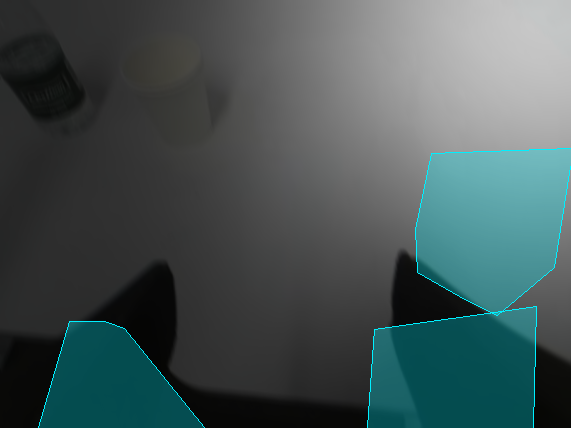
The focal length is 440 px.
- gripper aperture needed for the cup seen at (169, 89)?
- 59mm
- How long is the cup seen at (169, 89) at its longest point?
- 105mm
